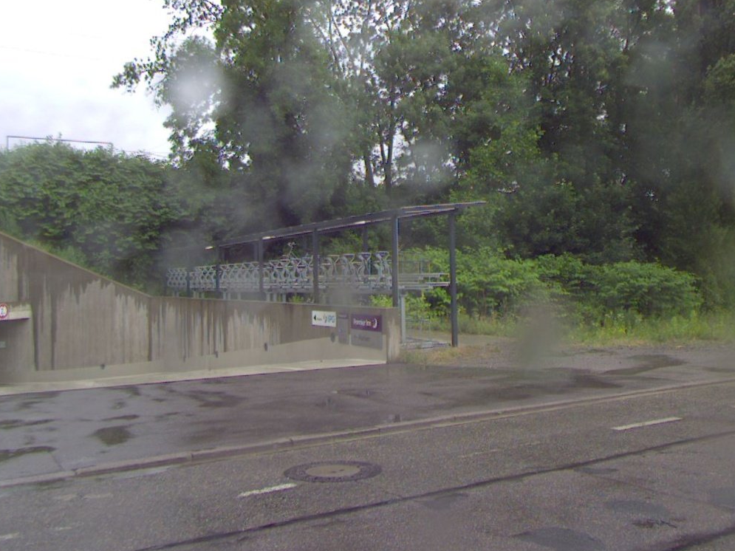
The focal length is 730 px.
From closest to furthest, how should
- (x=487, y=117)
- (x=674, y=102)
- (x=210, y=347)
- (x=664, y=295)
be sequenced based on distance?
(x=210, y=347)
(x=664, y=295)
(x=487, y=117)
(x=674, y=102)

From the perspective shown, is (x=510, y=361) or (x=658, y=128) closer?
(x=510, y=361)

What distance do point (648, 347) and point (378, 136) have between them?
26.8 meters

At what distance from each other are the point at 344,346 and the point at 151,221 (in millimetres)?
24633

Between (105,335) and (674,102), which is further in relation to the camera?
(674,102)

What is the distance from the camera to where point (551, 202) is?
37766mm

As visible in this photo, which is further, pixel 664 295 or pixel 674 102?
pixel 674 102

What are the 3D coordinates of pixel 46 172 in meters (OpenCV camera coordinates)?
(-16.43, -5.09, 36.66)

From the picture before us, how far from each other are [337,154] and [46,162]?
15.5m

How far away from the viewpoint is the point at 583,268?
35.2 meters

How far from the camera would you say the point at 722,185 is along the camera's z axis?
132 feet

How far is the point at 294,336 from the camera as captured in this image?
17262 millimetres

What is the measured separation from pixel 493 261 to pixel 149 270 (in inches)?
685

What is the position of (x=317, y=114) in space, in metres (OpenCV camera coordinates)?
(-2.22, -6.81, 31.57)

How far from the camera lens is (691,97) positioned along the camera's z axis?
41651 millimetres

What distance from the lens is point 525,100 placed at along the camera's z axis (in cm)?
4123

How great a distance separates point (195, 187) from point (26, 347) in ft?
31.8

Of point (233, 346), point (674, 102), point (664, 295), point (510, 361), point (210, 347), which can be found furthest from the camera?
point (674, 102)

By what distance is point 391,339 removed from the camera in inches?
542

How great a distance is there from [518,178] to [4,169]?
27.2 meters

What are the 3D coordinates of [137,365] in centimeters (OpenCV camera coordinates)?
(-922, 346, 2918)

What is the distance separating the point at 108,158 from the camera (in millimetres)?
39163

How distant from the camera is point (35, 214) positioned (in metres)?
35.3
